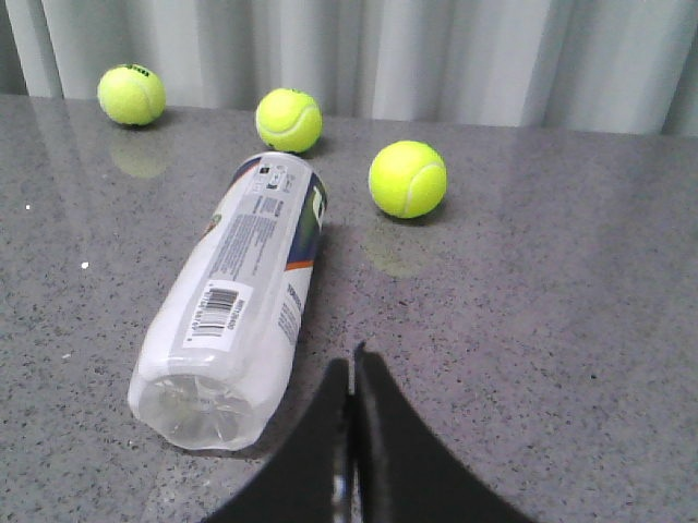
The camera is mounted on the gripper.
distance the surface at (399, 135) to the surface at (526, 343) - 35.6 cm
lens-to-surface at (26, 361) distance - 31.5 cm
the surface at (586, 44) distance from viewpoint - 62.3 cm
